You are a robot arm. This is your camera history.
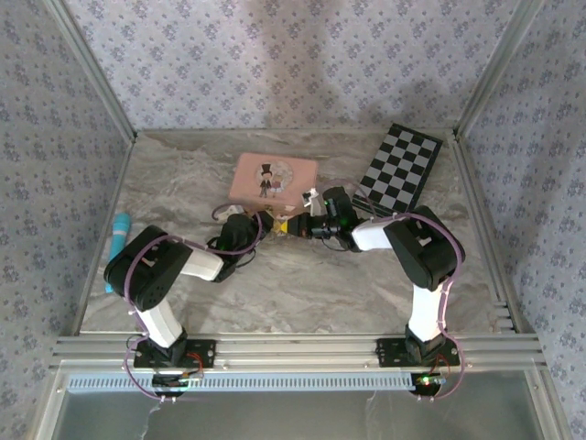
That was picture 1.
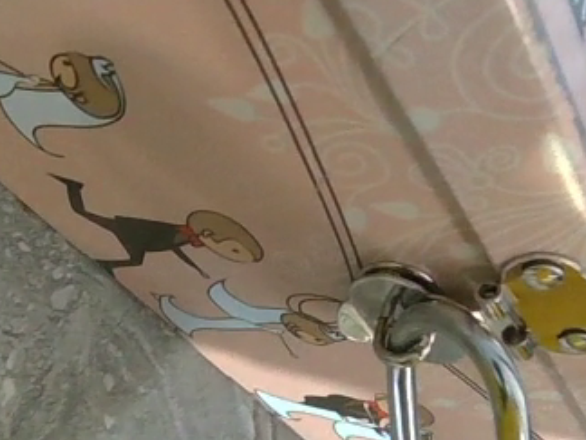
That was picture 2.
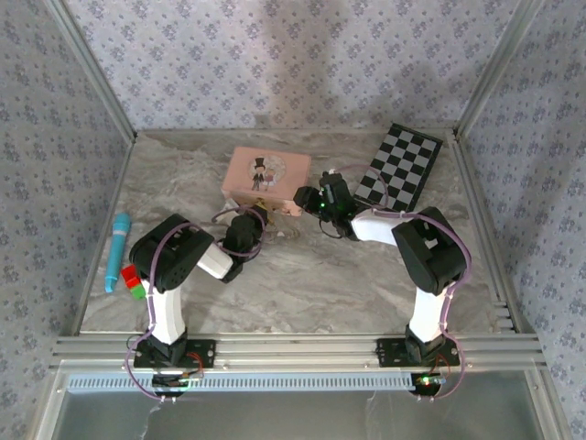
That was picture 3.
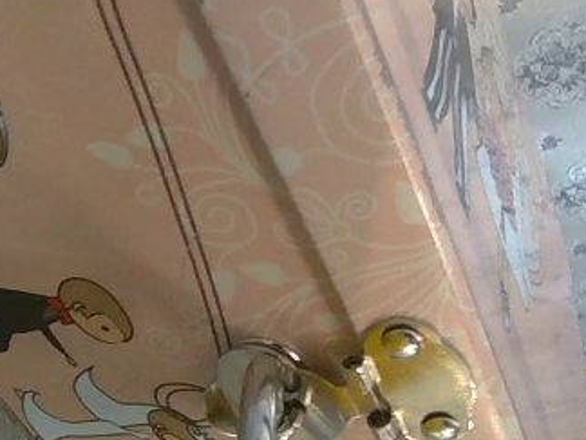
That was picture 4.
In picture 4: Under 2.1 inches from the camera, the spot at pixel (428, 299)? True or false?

false

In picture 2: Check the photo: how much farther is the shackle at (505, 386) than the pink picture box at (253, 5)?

about 1.0 inches

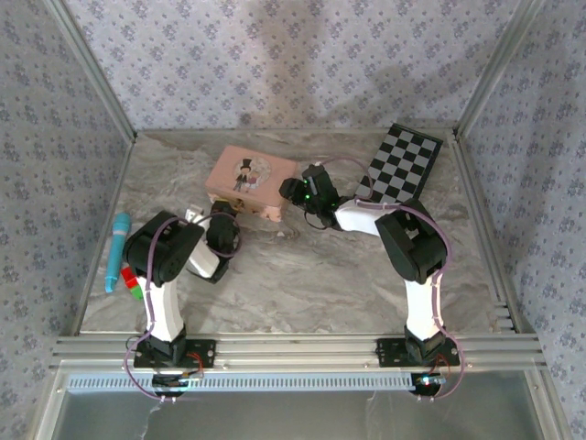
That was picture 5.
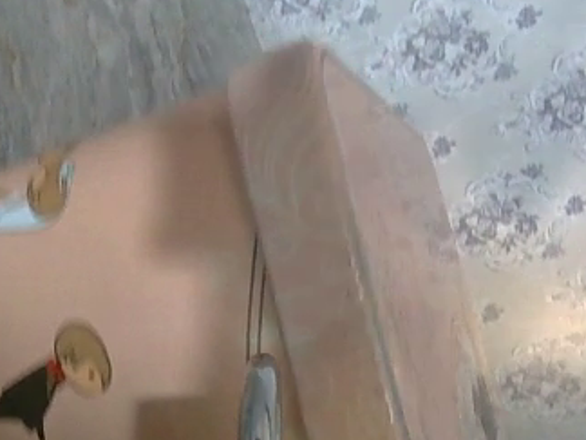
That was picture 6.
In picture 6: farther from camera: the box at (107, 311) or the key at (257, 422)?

the box

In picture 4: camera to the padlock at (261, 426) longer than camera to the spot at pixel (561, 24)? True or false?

false

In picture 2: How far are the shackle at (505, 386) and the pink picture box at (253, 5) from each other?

about 2.3 inches

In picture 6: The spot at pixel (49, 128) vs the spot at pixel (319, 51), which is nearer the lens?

the spot at pixel (319, 51)

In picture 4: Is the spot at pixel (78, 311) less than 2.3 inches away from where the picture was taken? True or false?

false

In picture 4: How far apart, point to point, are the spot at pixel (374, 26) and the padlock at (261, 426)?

about 1.8 inches

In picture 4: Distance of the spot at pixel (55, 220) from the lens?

about 3.7 inches

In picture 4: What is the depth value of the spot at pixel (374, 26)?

about 3.0 inches

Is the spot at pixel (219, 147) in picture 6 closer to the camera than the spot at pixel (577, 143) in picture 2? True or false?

false

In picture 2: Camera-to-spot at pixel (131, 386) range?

about 5.3 inches

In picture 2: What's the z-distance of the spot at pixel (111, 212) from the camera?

about 4.4 inches

